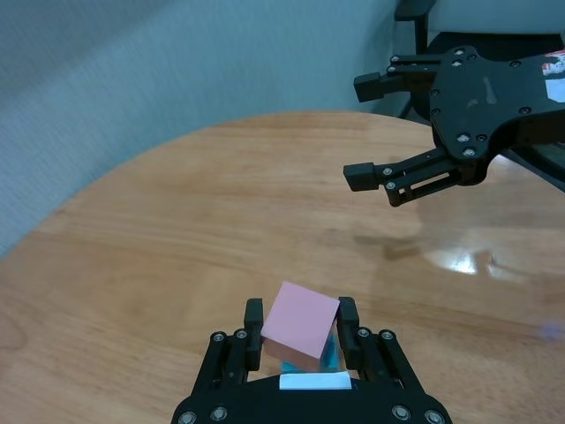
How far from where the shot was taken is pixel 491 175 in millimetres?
311

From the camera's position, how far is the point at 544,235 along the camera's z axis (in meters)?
0.264

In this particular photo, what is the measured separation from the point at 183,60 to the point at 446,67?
401 millimetres

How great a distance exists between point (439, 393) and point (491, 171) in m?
0.204

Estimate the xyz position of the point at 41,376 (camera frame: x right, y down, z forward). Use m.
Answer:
(-0.191, 0.130, 0.277)

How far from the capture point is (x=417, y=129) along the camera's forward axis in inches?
14.53

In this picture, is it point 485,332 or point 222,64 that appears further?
point 222,64

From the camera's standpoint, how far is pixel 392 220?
303 millimetres

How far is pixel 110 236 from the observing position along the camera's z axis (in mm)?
364

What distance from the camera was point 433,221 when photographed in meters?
0.293

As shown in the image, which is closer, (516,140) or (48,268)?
(516,140)

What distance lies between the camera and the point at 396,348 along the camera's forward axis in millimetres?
136

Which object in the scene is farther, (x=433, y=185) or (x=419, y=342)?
(x=419, y=342)

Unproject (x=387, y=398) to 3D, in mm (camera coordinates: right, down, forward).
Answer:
(31, 52, 98)

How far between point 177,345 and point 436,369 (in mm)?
188

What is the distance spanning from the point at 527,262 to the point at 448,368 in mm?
104

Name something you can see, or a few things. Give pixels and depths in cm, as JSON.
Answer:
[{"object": "pink block", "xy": [302, 321], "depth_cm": 16.4}]

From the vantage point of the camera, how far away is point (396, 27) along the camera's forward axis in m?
1.162
